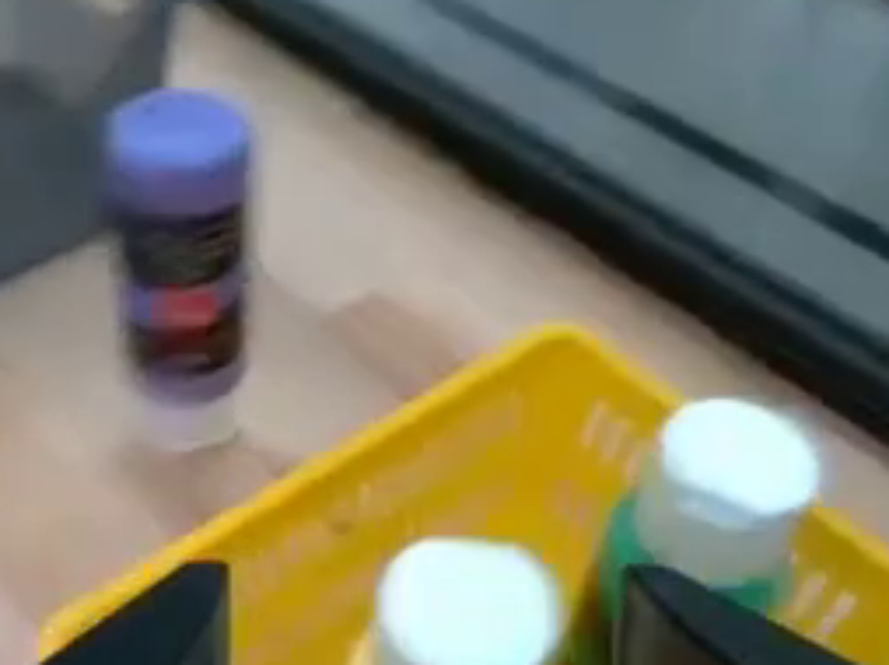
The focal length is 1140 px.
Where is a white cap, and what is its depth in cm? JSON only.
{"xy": [470, 617], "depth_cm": 17.2}
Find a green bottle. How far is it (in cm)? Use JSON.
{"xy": [719, 502], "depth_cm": 19.2}
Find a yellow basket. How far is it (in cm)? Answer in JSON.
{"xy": [502, 460], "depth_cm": 29.2}
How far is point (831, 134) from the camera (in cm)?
212.9
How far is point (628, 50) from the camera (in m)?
2.31
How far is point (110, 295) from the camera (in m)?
0.37
